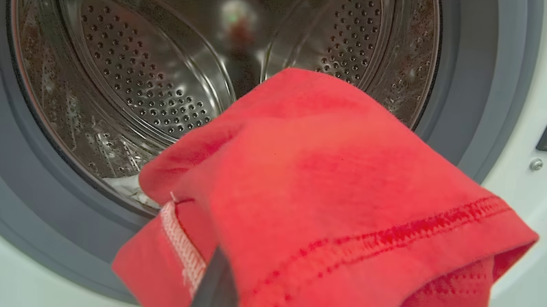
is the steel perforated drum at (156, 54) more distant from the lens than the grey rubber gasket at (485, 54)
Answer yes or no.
Yes.
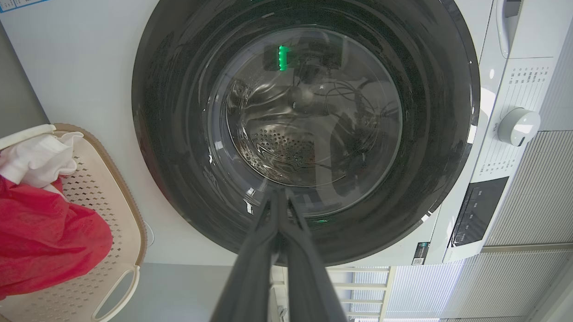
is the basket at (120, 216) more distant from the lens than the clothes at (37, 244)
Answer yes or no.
Yes.
